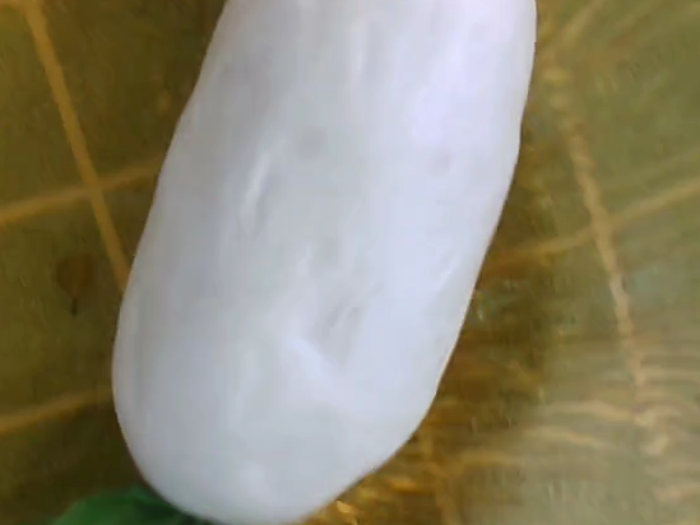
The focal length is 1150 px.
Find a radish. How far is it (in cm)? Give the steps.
Position in the image: (337, 173)
Endpoints: (172, 141), (487, 245)
Apparent span = sqrt((487 - 172)**2 + (245 - 141)**2) = 332 px
True span ~ 5.4 cm
Distance from the camera = focal length * true span / apparent span = 1150 * 5.4 / 332 = 18.7 cm
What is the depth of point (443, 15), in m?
0.178
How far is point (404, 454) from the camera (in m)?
0.236
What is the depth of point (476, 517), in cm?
23.5
